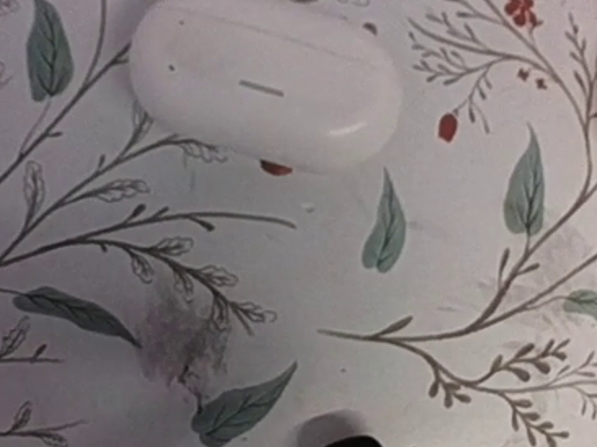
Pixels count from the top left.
**Question:** In the real world, how wide is the closed white case?
Options: 3.8 centimeters | 1.9 centimeters
**Answer:** 3.8 centimeters

**Question:** What's your best estimate of how long the closed white case is?
Options: 0.9 centimeters | 3.3 centimeters | 1.7 centimeters | 6.5 centimeters
**Answer:** 6.5 centimeters

